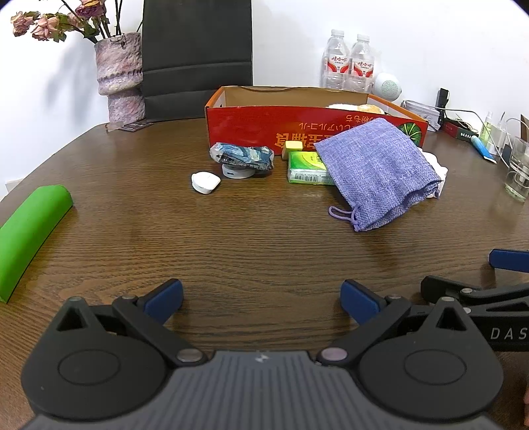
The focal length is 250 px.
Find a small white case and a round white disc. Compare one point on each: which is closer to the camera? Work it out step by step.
Small white case: pixel (204, 182), depth ≈ 24.3 cm
Round white disc: pixel (236, 172), depth ≈ 26.8 cm
Compare the depths: 24.3 < 26.8
Closer: small white case
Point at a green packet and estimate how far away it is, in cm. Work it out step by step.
Pixel: (305, 165)
Opposite edges: (287, 167), (326, 168)
Size in the image = √((326 - 287)² + (168 - 167)²) = 39 px
Real size ≈ 4.2 cm
Distance from the camera = focal length · real size / size in the image = 250 · 4.2 / 39 = 26.9 cm
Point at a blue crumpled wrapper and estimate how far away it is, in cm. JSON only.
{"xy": [242, 155], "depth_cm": 27.1}
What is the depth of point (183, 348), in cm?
6.2
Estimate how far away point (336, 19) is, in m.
0.448
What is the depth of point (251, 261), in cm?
17.7
